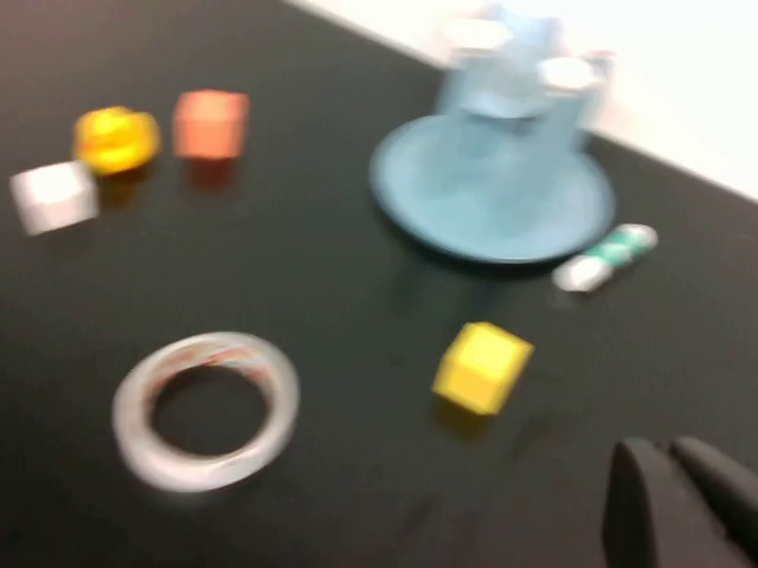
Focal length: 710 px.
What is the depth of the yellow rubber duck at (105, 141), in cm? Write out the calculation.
Physical span ~ 6.2 cm
Edges: (74, 148), (158, 131)
Apparent span = sqrt((158 - 74)**2 + (148 - 131)**2) = 86 px
Distance = focal length * physical span / apparent span = 710 * 6.2 / 86 = 51.2 cm
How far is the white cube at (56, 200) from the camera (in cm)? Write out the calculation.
Physical span ~ 4.1 cm
Edges: (46, 166), (64, 225)
Apparent span = sqrt((64 - 46)**2 + (225 - 166)**2) = 62 px
Distance = focal length * physical span / apparent span = 710 * 4.1 / 62 = 47.0 cm
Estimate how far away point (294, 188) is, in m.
0.537
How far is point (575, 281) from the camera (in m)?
0.500
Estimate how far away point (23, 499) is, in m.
0.356
